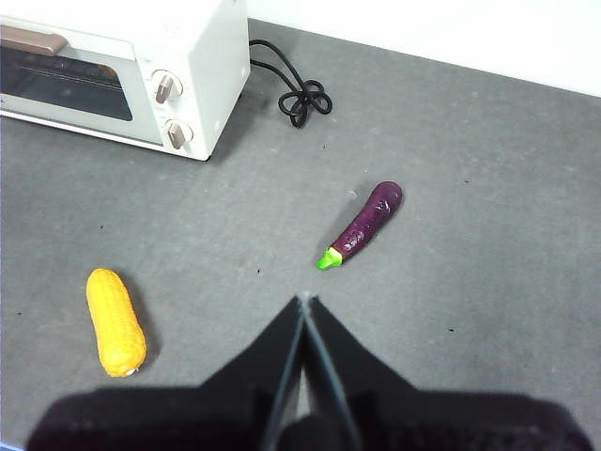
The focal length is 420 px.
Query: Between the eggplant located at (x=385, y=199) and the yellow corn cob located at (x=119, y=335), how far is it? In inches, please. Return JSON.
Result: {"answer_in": 14.0}
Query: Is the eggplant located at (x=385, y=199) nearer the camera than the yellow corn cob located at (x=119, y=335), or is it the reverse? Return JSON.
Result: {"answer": "yellow corn cob"}
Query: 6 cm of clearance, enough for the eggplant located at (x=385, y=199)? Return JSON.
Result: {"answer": true}
